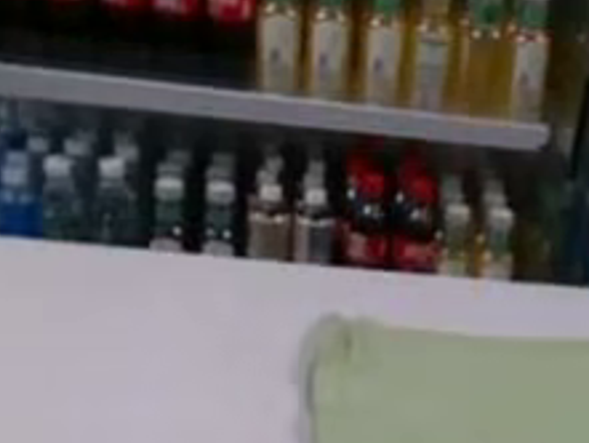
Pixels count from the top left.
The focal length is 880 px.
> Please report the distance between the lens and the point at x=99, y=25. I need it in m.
~1.295 metres
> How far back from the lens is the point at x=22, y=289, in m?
~0.565 metres
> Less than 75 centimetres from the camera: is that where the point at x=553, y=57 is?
no
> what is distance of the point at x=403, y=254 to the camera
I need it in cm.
~137.7 centimetres
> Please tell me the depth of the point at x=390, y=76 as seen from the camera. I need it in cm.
~129.5 centimetres
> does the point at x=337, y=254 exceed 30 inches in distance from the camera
yes
